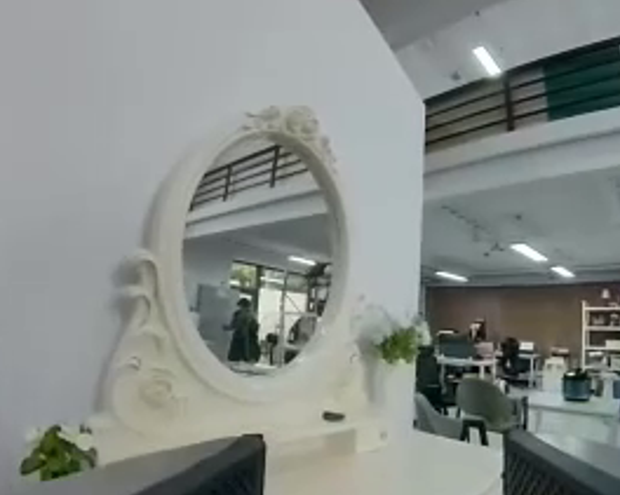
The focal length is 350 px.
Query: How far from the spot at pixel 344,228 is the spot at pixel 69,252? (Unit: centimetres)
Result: 67 cm
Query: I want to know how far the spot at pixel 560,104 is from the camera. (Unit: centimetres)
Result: 266 cm
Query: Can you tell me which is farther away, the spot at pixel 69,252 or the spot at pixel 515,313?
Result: The spot at pixel 515,313
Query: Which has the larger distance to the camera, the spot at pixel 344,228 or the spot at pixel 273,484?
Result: The spot at pixel 344,228
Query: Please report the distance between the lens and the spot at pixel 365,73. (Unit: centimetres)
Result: 121 cm
